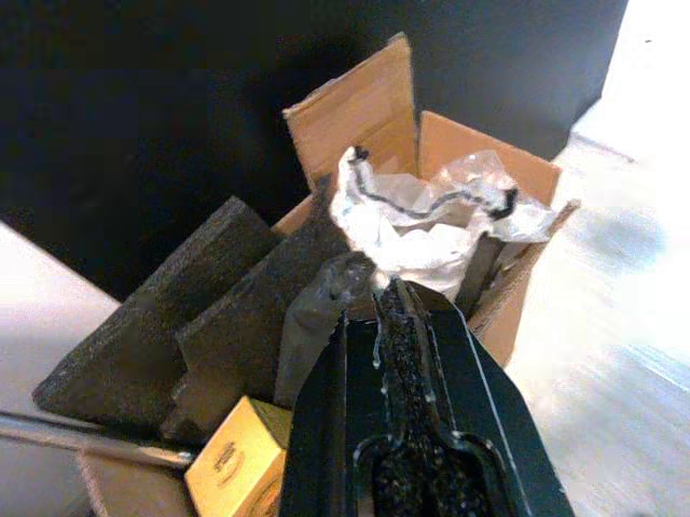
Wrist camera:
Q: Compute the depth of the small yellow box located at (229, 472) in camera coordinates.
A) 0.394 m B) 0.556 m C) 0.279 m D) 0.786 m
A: A) 0.394 m
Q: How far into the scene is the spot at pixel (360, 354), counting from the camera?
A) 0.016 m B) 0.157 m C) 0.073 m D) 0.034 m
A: C) 0.073 m
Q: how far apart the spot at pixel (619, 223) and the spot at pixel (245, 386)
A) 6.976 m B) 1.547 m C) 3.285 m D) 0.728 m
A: D) 0.728 m
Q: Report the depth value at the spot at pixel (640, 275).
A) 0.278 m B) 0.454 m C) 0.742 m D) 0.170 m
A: C) 0.742 m
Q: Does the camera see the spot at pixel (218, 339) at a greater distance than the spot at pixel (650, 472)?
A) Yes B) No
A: B) No
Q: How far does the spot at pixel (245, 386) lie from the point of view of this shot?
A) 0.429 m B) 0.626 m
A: A) 0.429 m
